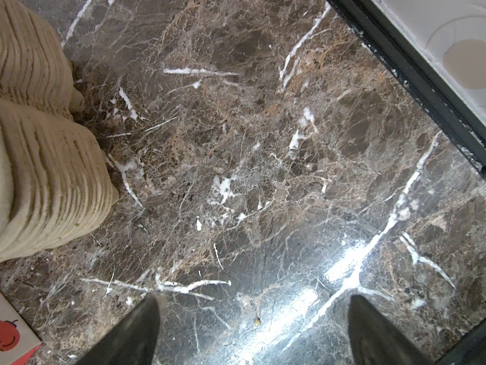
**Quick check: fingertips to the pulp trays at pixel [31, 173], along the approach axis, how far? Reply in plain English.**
The approach-axis offset between the TCP and the pulp trays at pixel [31, 173] is 71 mm.

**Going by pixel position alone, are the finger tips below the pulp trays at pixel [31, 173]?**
Yes.

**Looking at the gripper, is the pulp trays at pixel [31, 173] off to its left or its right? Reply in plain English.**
To grasp the pulp trays at pixel [31, 173], the jaws have to slide left.

